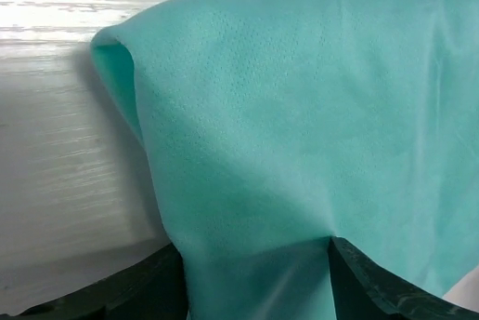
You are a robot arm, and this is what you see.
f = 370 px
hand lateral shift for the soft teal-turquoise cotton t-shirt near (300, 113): 15 mm right.
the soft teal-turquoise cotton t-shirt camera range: 133 mm.
